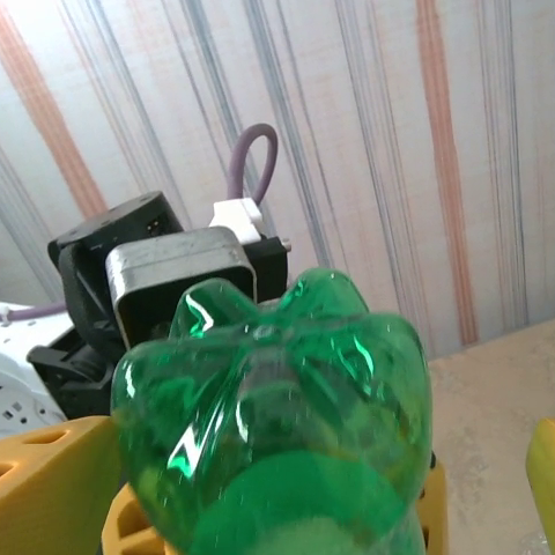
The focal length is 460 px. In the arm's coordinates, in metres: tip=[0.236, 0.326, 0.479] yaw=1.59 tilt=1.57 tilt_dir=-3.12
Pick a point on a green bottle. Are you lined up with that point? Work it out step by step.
Green bottle: at (274, 422)
Going straight down, the gripper lands at: (323, 438)
Error right in the picture ~ -0.006 m
Error up in the picture ~ -0.006 m, ignoring height (the point only appears above the landing spot because of the viewpoint)
Picture right, in the arm's axes = (cos(yaw), sin(yaw)) = (cos(1.59), sin(1.59)) = (-0.019, 1.000)
Picture up, in the arm's axes = (-sin(yaw), cos(yaw)) = (-1.000, -0.019)
Move = error right * picture right + error up * picture up = -0.006 * (-0.019, 1.000) + (-0.006) * (-1.000, -0.019) = (0.006, -0.006) m
New position = tip + move = (0.236, 0.326) + (0.006, -0.006) = (0.242, 0.320) m
Distance to move = sqrt(0.006**2 + (-0.006)**2) = 0.008 m
Lined up (within 0.02 m)? 0.008 < 0.02, so yes
